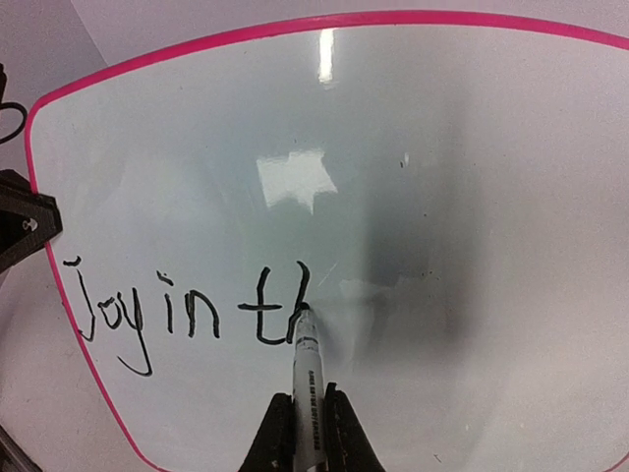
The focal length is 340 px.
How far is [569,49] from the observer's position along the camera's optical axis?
9.7 cm

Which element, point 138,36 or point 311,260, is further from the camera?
point 138,36

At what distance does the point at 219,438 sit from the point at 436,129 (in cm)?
22.1

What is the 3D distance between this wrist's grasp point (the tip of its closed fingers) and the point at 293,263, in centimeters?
6.8

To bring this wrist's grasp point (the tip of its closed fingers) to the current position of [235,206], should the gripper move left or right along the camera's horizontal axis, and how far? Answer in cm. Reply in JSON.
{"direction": "left", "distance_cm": 3.3}

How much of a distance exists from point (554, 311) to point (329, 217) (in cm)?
12.4

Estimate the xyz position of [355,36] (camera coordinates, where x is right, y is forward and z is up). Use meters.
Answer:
(0.018, 0.111, 0.076)

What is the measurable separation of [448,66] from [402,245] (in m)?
0.075

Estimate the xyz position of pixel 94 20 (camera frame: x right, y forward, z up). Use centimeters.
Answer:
(-50.5, 58.1, 51.8)

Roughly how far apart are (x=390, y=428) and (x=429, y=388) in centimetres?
3.7

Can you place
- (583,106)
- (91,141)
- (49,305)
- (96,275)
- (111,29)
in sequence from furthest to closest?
(111,29), (49,305), (96,275), (91,141), (583,106)

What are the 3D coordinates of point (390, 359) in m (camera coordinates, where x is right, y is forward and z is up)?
(0.041, 0.158, -0.060)

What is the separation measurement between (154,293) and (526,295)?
188 mm

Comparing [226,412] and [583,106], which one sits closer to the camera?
[583,106]

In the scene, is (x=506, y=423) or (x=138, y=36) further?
(x=138, y=36)

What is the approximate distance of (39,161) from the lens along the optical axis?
0.506 ft

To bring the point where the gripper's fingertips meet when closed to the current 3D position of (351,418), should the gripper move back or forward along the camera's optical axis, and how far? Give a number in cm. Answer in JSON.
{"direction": "back", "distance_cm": 1.9}

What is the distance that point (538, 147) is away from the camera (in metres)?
0.115

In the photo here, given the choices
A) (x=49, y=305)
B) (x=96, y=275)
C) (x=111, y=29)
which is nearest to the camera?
(x=96, y=275)

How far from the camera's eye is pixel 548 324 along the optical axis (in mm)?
140

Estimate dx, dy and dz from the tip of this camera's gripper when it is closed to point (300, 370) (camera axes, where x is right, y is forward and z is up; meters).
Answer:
(-0.005, 0.010, 0.009)

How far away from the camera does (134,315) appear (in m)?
0.175

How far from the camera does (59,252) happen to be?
171 millimetres

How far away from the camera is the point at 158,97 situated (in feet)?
0.431

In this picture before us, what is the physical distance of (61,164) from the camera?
0.152 m

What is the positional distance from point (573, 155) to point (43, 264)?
0.691 meters

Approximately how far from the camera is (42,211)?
15.7cm
